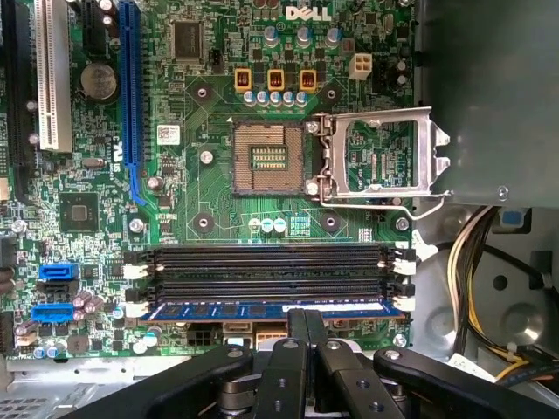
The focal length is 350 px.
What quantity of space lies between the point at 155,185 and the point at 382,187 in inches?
4.94

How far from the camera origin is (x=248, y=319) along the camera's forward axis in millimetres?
174

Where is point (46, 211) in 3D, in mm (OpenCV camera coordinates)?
(-136, -1, 199)

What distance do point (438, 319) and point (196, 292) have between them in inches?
6.16

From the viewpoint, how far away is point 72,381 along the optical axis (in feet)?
0.704

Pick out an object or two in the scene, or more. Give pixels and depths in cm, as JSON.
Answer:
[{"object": "CPU socket", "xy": [265, 157], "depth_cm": 20.2}, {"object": "ram", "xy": [262, 309], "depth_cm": 18.5}]

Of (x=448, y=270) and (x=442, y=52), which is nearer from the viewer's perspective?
(x=442, y=52)

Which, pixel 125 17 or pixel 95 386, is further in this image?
pixel 95 386

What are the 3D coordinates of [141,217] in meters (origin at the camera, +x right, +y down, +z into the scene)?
(-0.081, 0.002, 0.202)

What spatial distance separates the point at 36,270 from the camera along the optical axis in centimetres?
20.1

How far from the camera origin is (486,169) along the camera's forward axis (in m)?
0.152

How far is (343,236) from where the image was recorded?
208 mm

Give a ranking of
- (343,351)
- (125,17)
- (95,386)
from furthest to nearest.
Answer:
(95,386), (125,17), (343,351)

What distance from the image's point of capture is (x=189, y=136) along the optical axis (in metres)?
0.200

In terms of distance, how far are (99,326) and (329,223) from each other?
0.495ft

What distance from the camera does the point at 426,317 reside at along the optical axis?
0.734ft

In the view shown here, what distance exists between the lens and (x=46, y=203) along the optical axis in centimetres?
19.9

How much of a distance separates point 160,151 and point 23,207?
0.086 meters
